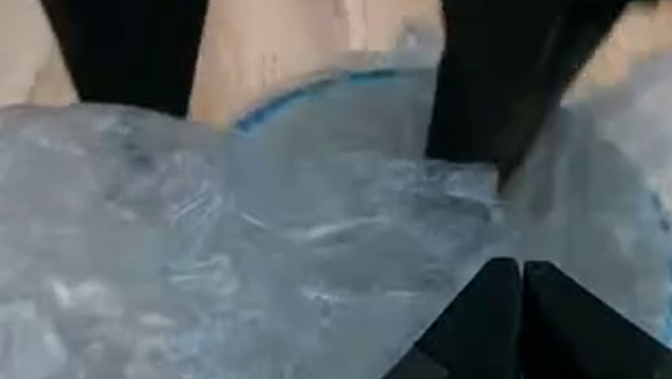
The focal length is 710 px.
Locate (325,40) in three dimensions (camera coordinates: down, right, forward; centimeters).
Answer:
(-6.7, -0.4, 32.4)

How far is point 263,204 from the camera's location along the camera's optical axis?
0.423ft

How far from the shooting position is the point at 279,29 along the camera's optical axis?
0.329m

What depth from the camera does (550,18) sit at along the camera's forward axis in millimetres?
105

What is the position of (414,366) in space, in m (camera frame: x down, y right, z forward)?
(0.018, 0.008, 0.071)

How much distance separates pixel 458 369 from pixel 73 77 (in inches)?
5.01

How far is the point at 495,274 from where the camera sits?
0.097 meters

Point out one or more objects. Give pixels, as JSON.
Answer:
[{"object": "bubble wrap", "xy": [489, 239]}]

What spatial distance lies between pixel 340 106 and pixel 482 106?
1.44 inches

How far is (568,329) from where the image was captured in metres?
0.077

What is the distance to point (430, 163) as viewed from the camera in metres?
0.133

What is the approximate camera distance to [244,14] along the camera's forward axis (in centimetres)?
33.8

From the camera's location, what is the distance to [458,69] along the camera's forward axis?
0.118 metres
